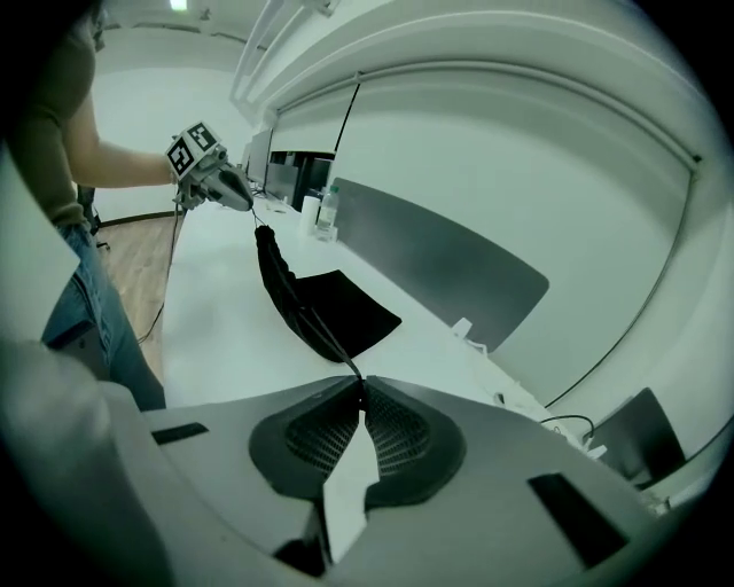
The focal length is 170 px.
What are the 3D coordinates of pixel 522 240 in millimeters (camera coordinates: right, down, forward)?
(529, -178, 461)

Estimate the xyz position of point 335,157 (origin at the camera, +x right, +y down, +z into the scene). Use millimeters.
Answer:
(-212, -922, 1004)

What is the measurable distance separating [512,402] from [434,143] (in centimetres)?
93.7

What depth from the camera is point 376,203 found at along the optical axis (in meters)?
0.543

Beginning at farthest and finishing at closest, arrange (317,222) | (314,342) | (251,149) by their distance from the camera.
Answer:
(251,149), (317,222), (314,342)

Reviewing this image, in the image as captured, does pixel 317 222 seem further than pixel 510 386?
Yes

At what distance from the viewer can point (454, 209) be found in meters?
0.600

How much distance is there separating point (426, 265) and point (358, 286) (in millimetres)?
201

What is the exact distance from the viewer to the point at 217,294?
0.294 meters

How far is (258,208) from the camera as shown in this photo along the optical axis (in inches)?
32.85

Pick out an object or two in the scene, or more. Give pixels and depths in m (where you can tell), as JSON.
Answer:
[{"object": "bag", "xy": [327, 303], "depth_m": 0.385}, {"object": "cord", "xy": [329, 341]}]

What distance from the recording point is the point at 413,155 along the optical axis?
2.153 ft

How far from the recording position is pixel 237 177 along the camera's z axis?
26.9 cm

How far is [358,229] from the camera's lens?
627mm

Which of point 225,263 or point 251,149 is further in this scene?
point 251,149

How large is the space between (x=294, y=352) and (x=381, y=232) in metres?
0.451

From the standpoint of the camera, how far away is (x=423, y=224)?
450 millimetres

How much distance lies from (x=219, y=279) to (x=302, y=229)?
43.7cm
